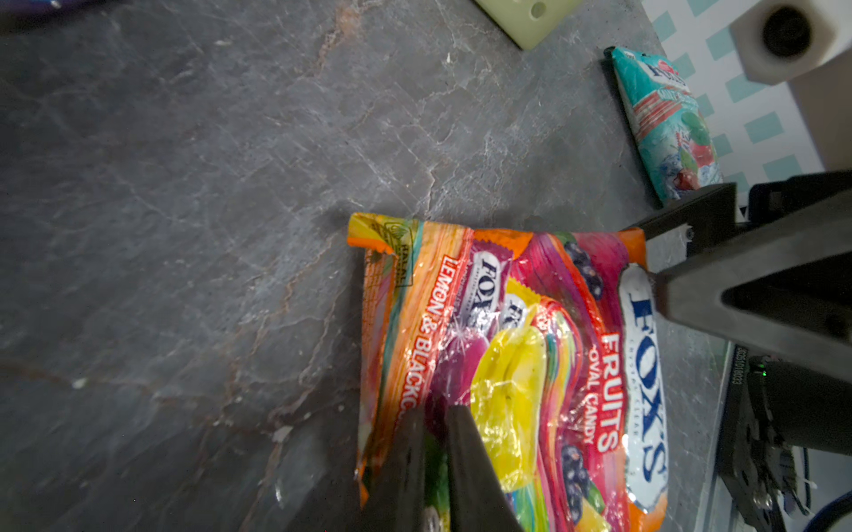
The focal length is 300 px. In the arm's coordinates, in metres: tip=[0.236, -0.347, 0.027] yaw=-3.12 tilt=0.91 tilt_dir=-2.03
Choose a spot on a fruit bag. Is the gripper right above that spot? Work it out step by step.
Fruit bag: at (510, 326)
Where the gripper would land: (430, 425)
Offset right in the picture ≈ 0.022 m
Offset up in the picture ≈ 0.030 m
Picture right, in the arm's axes = (cos(yaw), sin(yaw)) = (cos(-3.12), sin(-3.12)) = (-1.000, -0.022)
Picture up, in the arm's axes = (-sin(yaw), cos(yaw)) = (0.022, -1.000)
Move = offset right * picture right + offset up * picture up = 0.022 * (-1.000, -0.022) + 0.030 * (0.022, -1.000) = (-0.021, -0.030) m
Target = tip + move = (0.236, -0.347) + (-0.021, -0.030) = (0.215, -0.377) m
Length of the move = sqrt((-0.021)^2 + (-0.030)^2) = 0.037 m
Lined up (within 0.02 m)? 0.037 >= 0.02, so no
